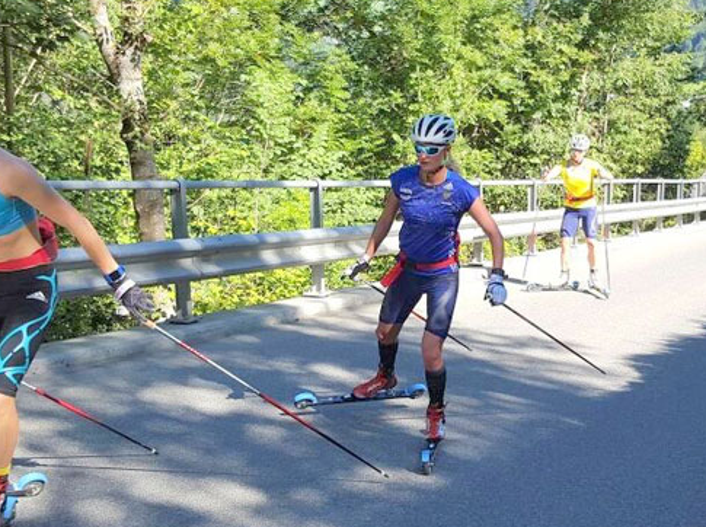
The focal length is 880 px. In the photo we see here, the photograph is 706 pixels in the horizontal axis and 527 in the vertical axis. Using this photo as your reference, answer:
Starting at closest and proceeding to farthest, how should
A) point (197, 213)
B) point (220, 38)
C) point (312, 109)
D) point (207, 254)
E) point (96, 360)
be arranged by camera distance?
point (96, 360) → point (207, 254) → point (197, 213) → point (220, 38) → point (312, 109)

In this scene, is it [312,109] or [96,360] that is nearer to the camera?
[96,360]

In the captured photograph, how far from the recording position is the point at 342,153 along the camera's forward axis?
69.8ft

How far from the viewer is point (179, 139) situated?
1715 cm

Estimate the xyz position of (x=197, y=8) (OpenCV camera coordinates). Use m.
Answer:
(-3.06, -5.03, 16.98)

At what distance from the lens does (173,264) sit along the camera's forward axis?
24.1 feet

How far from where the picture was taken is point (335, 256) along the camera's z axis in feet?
31.2

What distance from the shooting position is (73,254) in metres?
6.24

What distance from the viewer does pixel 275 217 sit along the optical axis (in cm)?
1705

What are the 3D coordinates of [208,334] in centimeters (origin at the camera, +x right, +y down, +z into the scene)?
(-123, 60, 743)

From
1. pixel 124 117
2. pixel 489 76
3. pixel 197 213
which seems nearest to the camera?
pixel 124 117

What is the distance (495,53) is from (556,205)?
6.69 metres

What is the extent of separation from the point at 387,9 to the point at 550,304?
18.2 metres

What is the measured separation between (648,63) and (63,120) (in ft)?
80.5

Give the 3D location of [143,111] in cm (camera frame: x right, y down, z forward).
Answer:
(-306, -222, 1257)

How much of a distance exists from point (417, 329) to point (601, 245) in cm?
1011

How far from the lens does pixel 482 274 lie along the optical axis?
12.2 meters

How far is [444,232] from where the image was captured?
17.8 feet

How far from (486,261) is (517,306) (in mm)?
5030

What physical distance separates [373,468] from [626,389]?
2615 mm

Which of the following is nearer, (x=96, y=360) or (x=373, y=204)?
(x=96, y=360)

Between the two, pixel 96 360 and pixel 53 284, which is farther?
pixel 96 360

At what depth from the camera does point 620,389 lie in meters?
6.37
